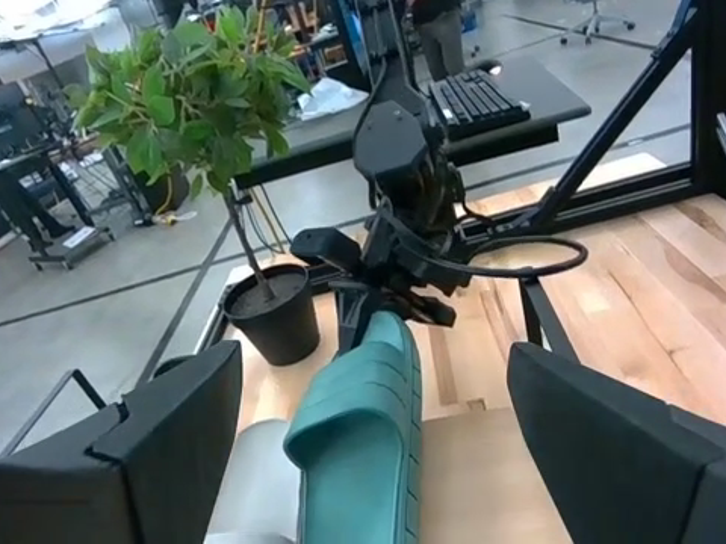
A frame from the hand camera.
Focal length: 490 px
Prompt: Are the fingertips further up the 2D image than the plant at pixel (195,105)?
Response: No

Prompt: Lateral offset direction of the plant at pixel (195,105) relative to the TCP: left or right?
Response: Left

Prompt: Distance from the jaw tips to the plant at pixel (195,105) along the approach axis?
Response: About 0.404 meters

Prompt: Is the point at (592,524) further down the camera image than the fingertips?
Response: Yes

